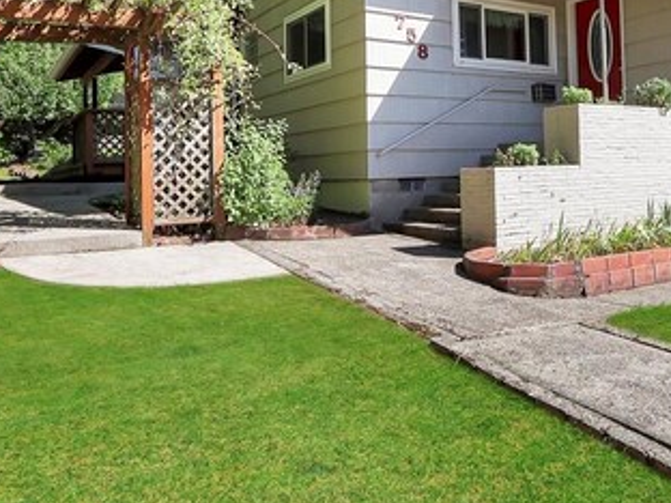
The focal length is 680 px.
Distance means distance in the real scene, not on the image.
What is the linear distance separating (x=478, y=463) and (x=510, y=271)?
10.6ft

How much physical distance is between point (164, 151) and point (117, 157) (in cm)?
929

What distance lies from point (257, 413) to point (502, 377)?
50.1 inches

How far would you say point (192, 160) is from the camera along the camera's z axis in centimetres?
900

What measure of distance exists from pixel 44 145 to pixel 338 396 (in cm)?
2449

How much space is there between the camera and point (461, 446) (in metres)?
2.84

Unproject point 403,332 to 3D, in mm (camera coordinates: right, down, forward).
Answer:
(471, 537, 4547)

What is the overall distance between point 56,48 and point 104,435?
1037 inches

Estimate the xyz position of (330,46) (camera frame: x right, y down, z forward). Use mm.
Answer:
(-36, -3119, 10370)

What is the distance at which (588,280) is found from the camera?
223 inches

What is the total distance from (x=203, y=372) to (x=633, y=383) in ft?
7.63

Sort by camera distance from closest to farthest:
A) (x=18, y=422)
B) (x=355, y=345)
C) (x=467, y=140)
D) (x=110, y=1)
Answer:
(x=18, y=422)
(x=355, y=345)
(x=110, y=1)
(x=467, y=140)

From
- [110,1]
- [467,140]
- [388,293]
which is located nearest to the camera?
[388,293]

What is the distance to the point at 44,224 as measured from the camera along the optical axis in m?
10.0

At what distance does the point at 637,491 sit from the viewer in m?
2.37

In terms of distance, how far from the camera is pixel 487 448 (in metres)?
2.80

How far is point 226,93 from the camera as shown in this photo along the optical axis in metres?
10.2

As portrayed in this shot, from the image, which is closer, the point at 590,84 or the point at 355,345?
the point at 355,345

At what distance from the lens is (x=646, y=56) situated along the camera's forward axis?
894cm

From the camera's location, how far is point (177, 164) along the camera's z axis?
8.90m

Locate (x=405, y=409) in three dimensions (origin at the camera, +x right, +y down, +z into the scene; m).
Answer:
(0.35, 0.76, 3.28)

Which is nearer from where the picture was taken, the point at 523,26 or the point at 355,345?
the point at 355,345

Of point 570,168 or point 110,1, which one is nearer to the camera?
point 570,168
